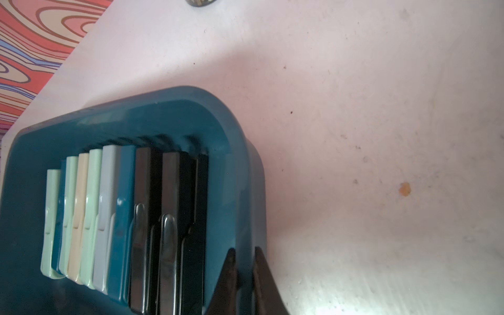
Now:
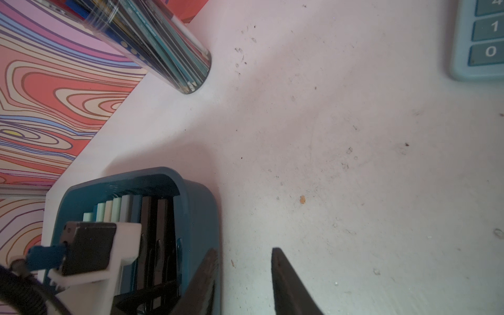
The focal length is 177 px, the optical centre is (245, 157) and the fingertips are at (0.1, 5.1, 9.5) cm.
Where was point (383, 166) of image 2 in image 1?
out of view
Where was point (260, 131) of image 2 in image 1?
[330, 70]
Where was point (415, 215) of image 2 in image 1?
out of view
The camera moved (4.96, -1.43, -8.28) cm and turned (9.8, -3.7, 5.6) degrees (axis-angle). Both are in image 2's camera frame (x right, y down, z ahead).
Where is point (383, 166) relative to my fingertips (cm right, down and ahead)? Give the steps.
Match in image 1: out of view, so can't triangulate
Depth by eye ≈ 15.4 cm
Right of the camera = (x - centre x) × depth / focal length = (383 - 245) × 15.4 / 177 = 12.0 cm
Down from the camera = (y - centre y) × depth / focal length = (166 - 157) × 15.4 / 177 = 0.8 cm
From the fingertips = (right, down, depth) - fingertips = (12.0, 0.8, 15.4) - (0.1, 5.1, 9.5) = (11.9, -4.3, 5.9) cm
Would closing now pinch that exact spot? no
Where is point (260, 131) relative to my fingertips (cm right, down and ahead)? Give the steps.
Match in image 1: (330, 70)
Lens distortion: small
With the camera's turn undone = (330, 70) rotated by (-9.8, 3.7, -5.6) degrees = (331, 95)
Parallax in x = 331 - 260 = 71 px
Pixels from centre = 331 - 245 = 86 px
Depth = (focal length × move right - pixels from centre × move ahead) / parallax = (177 × 4.96 - 86 × (-8.28)) / 71 = (877.92 - (-712.08)) / 71 = 1590 / 71 = 22.4 cm
Right of the camera ≈ 2.0 cm
Down from the camera ≈ -3.0 cm
From the fingertips = (right, down, depth) - fingertips = (2.0, -3.0, 22.4) - (0.1, 5.1, 9.5) = (1.9, -8.1, 12.9) cm
Would closing now pinch that exact spot? no
